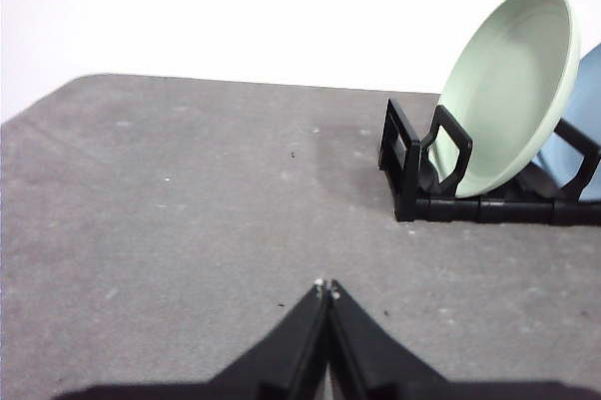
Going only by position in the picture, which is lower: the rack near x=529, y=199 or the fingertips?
The fingertips
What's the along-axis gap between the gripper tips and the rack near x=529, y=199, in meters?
About 0.289 meters
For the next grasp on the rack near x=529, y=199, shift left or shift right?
Right
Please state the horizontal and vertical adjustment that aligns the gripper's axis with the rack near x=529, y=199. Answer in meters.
0.191 meters right, 0.074 meters down
